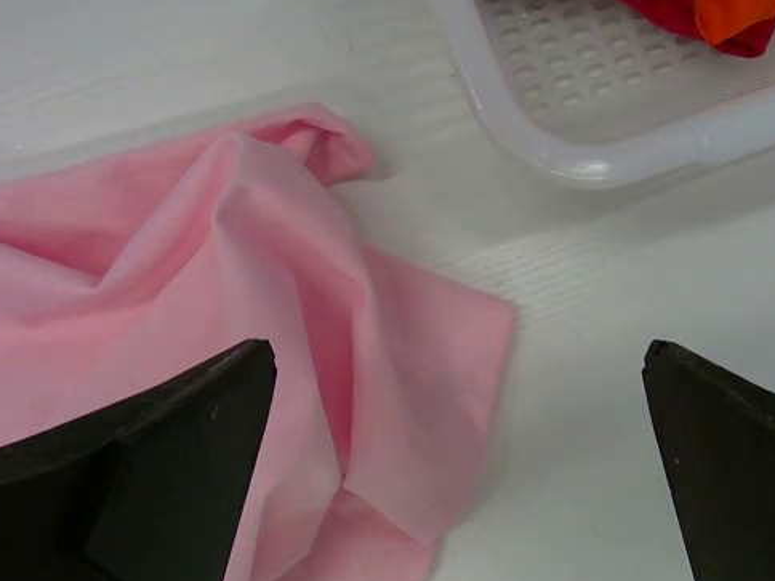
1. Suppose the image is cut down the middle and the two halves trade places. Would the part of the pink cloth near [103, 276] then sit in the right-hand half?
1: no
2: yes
2
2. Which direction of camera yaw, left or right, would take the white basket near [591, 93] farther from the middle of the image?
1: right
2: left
2
